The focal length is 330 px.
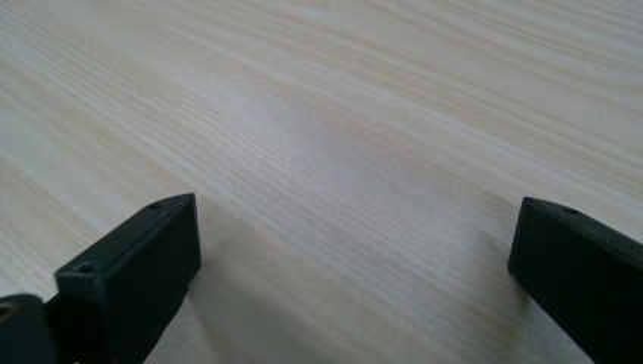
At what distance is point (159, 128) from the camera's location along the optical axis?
12.3 cm

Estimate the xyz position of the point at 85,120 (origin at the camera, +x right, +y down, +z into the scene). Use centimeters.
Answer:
(-9.0, -2.3, 12.6)

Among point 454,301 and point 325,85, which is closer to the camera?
point 454,301

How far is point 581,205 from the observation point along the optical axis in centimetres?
10.8

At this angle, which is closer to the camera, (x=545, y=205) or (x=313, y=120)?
(x=545, y=205)

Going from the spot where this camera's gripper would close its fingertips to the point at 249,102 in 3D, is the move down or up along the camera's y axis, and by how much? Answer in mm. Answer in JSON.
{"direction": "up", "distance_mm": 37}

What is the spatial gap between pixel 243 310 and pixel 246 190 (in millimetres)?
38

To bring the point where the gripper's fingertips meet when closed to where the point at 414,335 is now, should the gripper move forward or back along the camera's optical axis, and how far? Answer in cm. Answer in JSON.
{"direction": "back", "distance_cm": 2.2}

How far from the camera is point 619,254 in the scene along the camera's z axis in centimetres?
5.9

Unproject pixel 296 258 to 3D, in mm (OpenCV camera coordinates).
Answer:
(-8, 24, 101)

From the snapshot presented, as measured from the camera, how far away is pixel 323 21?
14.8cm

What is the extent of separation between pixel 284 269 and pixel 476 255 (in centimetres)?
5.9

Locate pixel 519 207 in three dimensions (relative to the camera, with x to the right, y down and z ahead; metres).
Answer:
(0.065, 0.008, 0.108)

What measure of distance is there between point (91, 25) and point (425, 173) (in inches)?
6.34

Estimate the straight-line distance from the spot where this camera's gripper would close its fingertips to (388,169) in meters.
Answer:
0.018

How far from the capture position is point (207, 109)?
0.417 feet

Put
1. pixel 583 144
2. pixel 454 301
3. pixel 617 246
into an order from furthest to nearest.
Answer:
pixel 583 144
pixel 454 301
pixel 617 246

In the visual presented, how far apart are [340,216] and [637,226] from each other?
0.094 meters

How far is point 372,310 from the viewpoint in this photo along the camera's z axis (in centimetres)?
9.4

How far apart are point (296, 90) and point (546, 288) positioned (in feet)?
0.338

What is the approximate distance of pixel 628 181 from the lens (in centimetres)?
11.1

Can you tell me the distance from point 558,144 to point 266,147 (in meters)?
0.105

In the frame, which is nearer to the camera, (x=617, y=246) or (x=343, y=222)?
(x=617, y=246)

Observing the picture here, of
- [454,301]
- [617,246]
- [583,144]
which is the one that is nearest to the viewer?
[617,246]

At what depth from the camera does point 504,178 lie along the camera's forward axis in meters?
0.112

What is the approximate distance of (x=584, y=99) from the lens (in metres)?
0.127

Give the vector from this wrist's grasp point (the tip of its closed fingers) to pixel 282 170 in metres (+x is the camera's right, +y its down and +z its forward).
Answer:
(-0.022, -0.010, 0.002)
